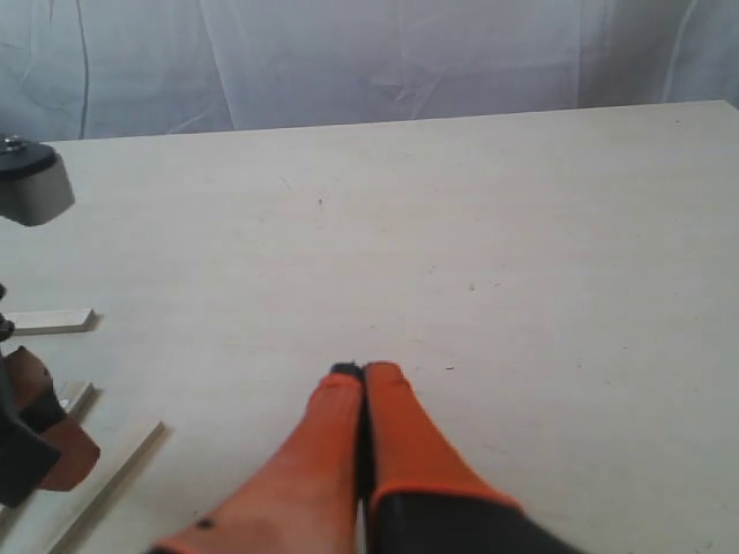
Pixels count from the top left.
### Which object lies further away from the lens, the spot at pixel (499, 399) or the spot at pixel (601, 139)? Answer in a sentence.
Of the pair the spot at pixel (499, 399) and the spot at pixel (601, 139), the one farther out is the spot at pixel (601, 139).

### Which would the camera see as farther away: the spot at pixel (320, 53) or the spot at pixel (210, 394)? Answer in a sentence.
Checking the spot at pixel (320, 53) against the spot at pixel (210, 394), the farther from the camera turns out to be the spot at pixel (320, 53).

### distance from camera to the spot at pixel (169, 237)? Answer in a sentence.
Along the camera's viewing axis, the spot at pixel (169, 237) is 504 mm out.

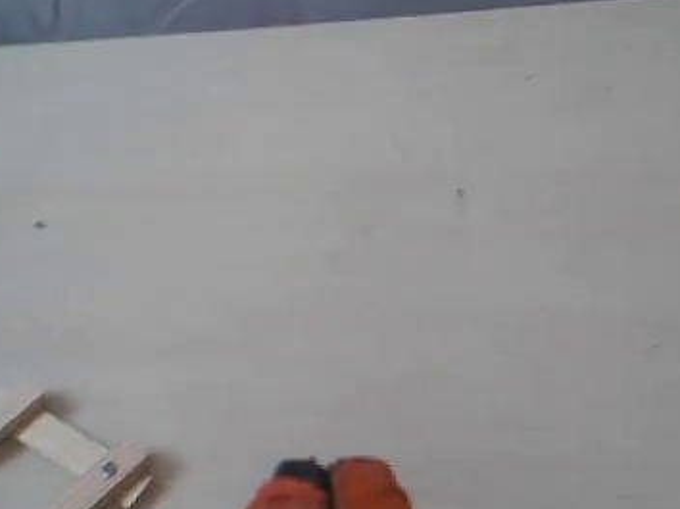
### Which object lies further away from the lens, the spot at pixel (657, 319) or the spot at pixel (642, 20)? Answer in a sentence.
Of the pair the spot at pixel (657, 319) and the spot at pixel (642, 20), the one farther out is the spot at pixel (642, 20).

### Which would the camera see as farther away: the spot at pixel (531, 39) or the spot at pixel (110, 435)? Answer in a sentence.
Checking the spot at pixel (531, 39) against the spot at pixel (110, 435), the farther from the camera turns out to be the spot at pixel (531, 39).

### distance from camera to the spot at pixel (185, 252)? Answer in a sentence.
Along the camera's viewing axis, the spot at pixel (185, 252) is 557 mm out.

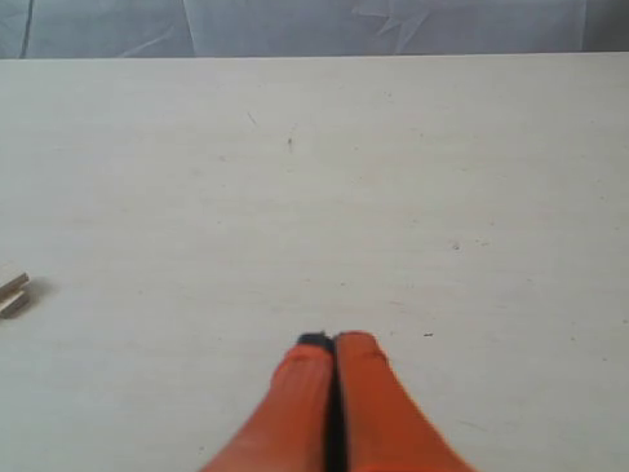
### Which object lies further away from the lens, the spot at pixel (424, 120) or the spot at pixel (137, 207)? Answer in a sentence.
Of the pair the spot at pixel (424, 120) and the spot at pixel (137, 207), the one farther out is the spot at pixel (424, 120).

### Which would the camera see as farther away: the spot at pixel (581, 234) or the spot at pixel (314, 179)? Answer in a sentence.
Checking the spot at pixel (581, 234) against the spot at pixel (314, 179), the farther from the camera turns out to be the spot at pixel (314, 179).

### distance from camera to the spot at pixel (388, 352)? Answer in a sentence.
Along the camera's viewing axis, the spot at pixel (388, 352) is 345 mm out.

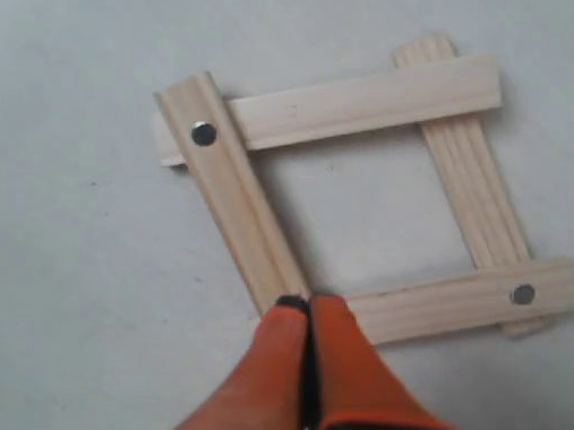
### distance from camera to the spot at pixel (8, 105)? Answer in a sentence.
Along the camera's viewing axis, the spot at pixel (8, 105) is 181 mm out.

